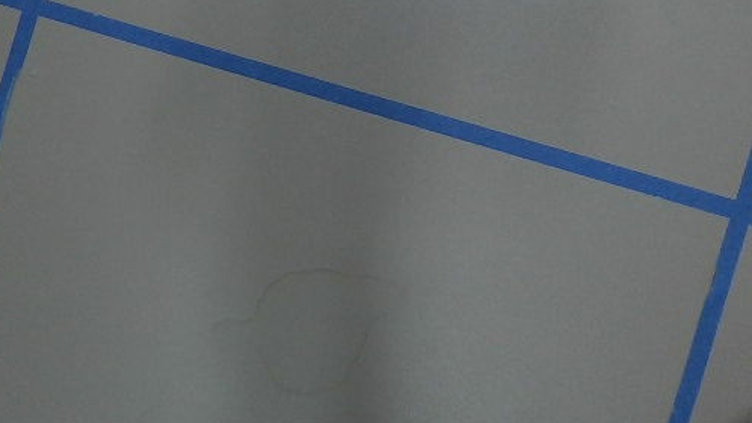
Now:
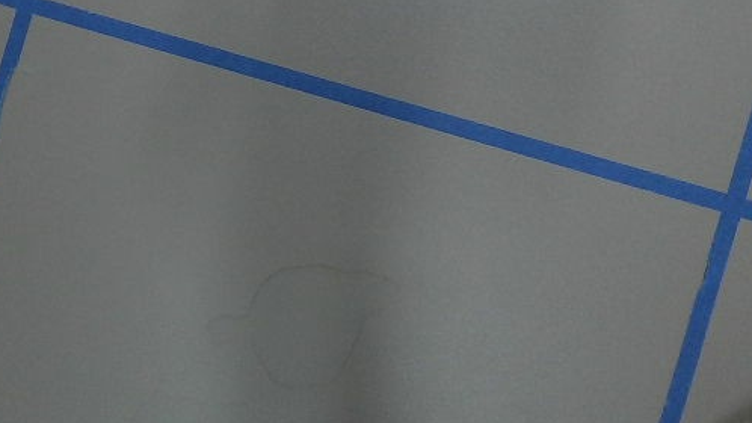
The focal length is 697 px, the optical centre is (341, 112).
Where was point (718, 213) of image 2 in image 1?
[726, 220]
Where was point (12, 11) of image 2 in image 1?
[18, 13]
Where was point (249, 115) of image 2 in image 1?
[255, 118]
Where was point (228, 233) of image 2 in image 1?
[233, 237]
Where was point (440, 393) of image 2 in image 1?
[445, 399]
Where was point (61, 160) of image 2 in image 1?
[65, 163]
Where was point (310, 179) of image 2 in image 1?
[316, 183]
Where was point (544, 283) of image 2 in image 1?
[551, 289]
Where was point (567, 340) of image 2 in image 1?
[573, 347]
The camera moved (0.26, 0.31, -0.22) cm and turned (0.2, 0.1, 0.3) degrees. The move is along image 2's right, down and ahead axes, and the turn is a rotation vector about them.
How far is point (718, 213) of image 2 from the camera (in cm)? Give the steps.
Match in image 1: (726, 220)
Lens distortion: small
Without the rotation = (726, 220) rotated by (-0.2, -0.1, -0.3) degrees = (725, 220)
Parallax in x = 725 - 718 = 7 px, too small to triangulate
Estimated depth ≈ 36.5 cm
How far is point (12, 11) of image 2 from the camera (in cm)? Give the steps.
Match in image 1: (18, 13)
Lens distortion: small
Without the rotation = (18, 13) rotated by (-0.2, -0.1, -0.3) degrees = (16, 17)
Parallax in y = 17 - 11 = 6 px, too small to triangulate
Estimated depth ≈ 39.8 cm
